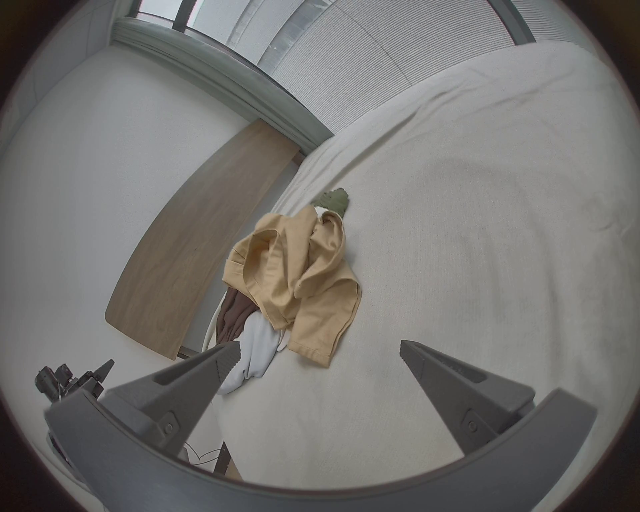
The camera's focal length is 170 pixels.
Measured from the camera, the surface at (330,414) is 0.149 metres away.
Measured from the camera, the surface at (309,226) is 0.277 metres away.
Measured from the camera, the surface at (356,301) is 0.216 metres away.
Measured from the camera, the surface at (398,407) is 0.113 metres away.
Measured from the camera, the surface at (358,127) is 0.682 metres away.
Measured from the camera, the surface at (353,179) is 0.406 metres away.
